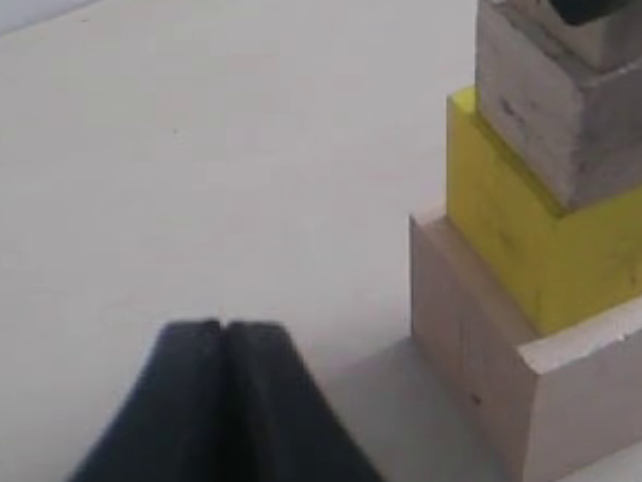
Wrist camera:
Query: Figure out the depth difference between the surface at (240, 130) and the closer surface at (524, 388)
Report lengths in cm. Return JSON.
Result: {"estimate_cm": 17.4}
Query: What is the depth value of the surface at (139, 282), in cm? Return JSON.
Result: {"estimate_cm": 48.8}
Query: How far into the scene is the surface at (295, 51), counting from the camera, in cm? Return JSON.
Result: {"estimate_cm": 58.2}
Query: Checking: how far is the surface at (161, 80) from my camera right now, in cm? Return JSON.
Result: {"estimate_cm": 57.4}
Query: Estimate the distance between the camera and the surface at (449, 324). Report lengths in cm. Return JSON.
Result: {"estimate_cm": 41.3}
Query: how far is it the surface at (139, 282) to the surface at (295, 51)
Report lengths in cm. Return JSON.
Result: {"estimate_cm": 16.8}
